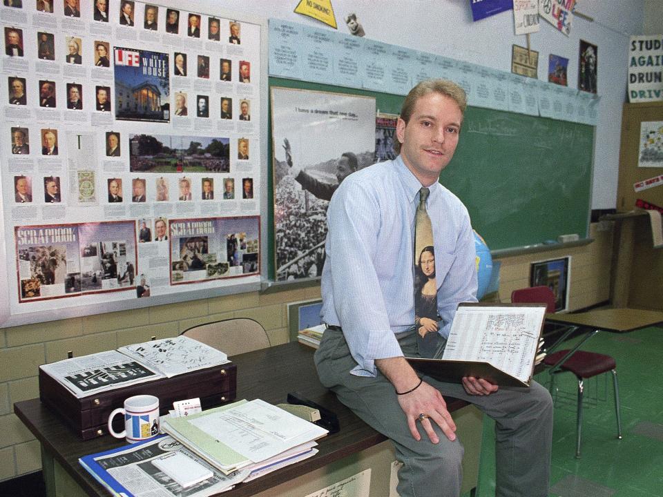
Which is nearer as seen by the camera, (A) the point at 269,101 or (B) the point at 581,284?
(A) the point at 269,101

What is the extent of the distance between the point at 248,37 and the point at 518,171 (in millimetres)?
2698

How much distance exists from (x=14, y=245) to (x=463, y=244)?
1649 mm

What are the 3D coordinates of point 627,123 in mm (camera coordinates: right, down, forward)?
(3048, -1284, 5793)

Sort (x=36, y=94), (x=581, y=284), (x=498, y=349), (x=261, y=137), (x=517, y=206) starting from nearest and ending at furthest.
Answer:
(x=498, y=349), (x=36, y=94), (x=261, y=137), (x=517, y=206), (x=581, y=284)

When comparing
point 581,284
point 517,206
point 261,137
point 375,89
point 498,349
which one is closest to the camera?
point 498,349

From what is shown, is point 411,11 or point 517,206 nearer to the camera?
point 411,11

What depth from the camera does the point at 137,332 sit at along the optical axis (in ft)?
8.20

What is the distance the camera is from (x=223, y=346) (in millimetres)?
2129

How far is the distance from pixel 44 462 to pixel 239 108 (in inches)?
69.4

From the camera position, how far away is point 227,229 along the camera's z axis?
272 cm

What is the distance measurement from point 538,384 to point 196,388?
1079 millimetres

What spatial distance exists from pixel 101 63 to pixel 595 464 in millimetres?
2903

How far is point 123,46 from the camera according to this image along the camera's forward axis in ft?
7.48

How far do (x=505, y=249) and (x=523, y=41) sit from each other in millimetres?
1633

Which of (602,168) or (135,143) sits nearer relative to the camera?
(135,143)

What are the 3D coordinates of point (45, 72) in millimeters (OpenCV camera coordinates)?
(-1073, -661, 2107)

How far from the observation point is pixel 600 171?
564 cm

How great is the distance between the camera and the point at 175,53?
244 centimetres

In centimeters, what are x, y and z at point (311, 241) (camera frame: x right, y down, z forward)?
(-11, -4, 311)

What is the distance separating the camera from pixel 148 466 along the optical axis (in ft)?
3.85

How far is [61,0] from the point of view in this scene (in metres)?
2.12

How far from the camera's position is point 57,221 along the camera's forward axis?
7.20ft
